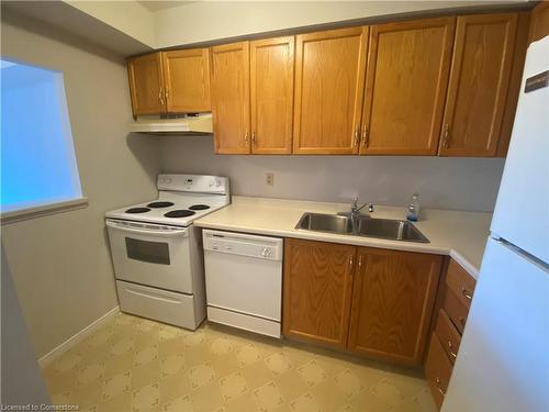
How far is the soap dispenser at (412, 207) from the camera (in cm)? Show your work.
Opposite edges: (416, 193), (411, 221)
Real size ≈ 21.1 cm
Size in pixels = √((416 - 411)² + (221 - 193)²) = 28 px
Focal length ≈ 240 px
Distance from the camera = focal length · real size / size in pixels = 240 · 21.1 / 28 = 180.9 cm
